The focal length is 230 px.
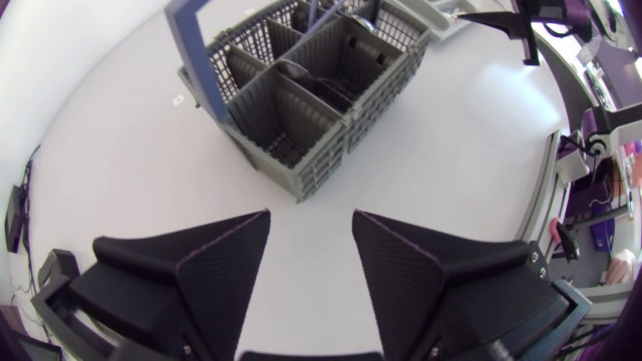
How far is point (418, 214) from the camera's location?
0.243 m

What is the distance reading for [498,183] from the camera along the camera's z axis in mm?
254

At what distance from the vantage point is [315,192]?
0.250 metres

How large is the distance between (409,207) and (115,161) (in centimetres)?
43.7

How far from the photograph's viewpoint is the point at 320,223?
0.243 meters

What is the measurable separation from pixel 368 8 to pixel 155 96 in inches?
13.60

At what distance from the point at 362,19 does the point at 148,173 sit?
331 mm

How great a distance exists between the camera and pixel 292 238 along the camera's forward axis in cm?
23.7

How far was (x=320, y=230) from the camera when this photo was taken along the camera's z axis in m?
0.240

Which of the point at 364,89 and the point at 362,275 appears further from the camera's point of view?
the point at 364,89

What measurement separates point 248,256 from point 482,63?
1.666ft

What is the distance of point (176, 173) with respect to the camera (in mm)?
261

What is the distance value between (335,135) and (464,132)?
24.7 centimetres

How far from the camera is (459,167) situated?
26.1 centimetres

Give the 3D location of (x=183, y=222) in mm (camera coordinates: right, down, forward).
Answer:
(-158, 72, 241)

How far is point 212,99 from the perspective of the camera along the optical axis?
0.418 feet

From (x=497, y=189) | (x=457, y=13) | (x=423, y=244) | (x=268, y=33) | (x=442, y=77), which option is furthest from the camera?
(x=457, y=13)

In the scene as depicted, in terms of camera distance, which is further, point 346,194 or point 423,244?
point 346,194

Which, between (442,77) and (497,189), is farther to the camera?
(442,77)

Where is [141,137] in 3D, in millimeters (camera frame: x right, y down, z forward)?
(-263, -40, 280)

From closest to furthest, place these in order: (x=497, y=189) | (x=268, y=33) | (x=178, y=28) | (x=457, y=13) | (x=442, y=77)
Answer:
(x=178, y=28) → (x=268, y=33) → (x=497, y=189) → (x=442, y=77) → (x=457, y=13)

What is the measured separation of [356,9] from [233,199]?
0.830ft

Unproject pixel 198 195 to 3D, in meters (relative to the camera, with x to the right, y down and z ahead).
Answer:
(-0.139, 0.039, 0.253)
